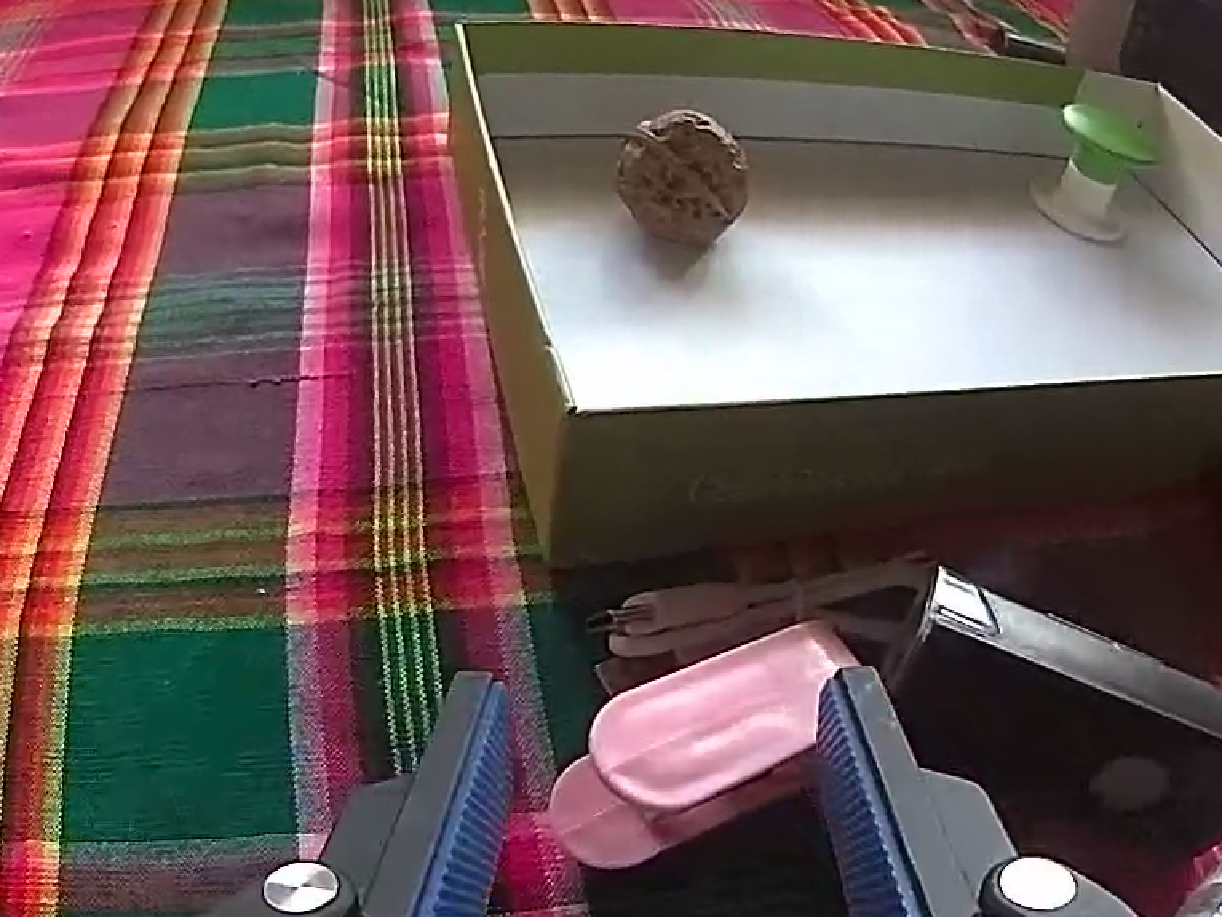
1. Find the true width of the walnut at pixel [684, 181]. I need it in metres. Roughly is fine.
0.03 metres
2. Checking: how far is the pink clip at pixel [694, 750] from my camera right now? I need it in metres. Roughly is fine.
0.12 metres
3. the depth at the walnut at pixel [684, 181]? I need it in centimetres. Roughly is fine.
22 centimetres
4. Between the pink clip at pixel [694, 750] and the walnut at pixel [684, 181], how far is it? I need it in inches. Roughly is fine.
5 inches
